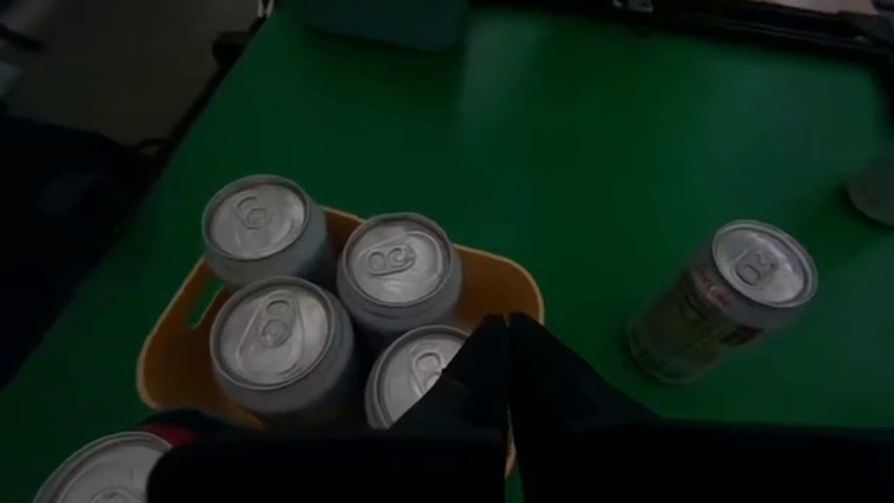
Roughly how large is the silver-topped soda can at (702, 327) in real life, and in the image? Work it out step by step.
Physical span ≈ 12.4 cm
Opposite edges: (654, 376), (793, 237)
Apparent span = √((793 − 654)² + (376 − 237)²) = 197 px
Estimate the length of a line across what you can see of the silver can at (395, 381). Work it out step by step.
Physical span ≈ 5.2 cm
Opposite edges: (366, 411), (450, 327)
Apparent span = √((450 − 366)² + (411 − 327)²) = 119 px
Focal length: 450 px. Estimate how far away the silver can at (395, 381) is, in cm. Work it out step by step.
Distance from the camera = focal length × physical span / apparent span = 450 × 5.2 / 119 = 19.7 cm
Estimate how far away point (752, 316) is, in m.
0.233
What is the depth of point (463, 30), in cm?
55.2
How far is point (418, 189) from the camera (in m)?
0.418
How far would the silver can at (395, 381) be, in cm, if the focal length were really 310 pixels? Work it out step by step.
Distance from the camera = focal length × physical span / apparent span = 310 × 5.2 / 119 = 13.5 cm
